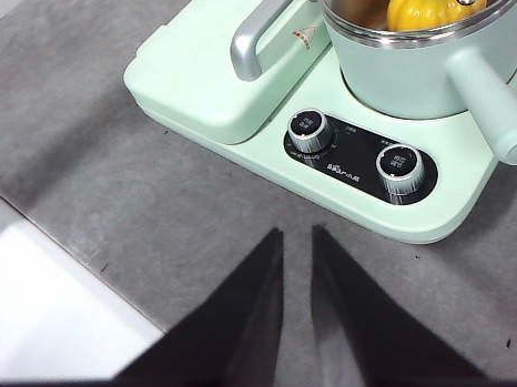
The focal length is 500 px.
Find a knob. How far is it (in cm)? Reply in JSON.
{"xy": [401, 167], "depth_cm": 35.9}
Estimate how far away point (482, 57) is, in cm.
34.5
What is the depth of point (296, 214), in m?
0.443
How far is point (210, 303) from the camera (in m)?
0.086
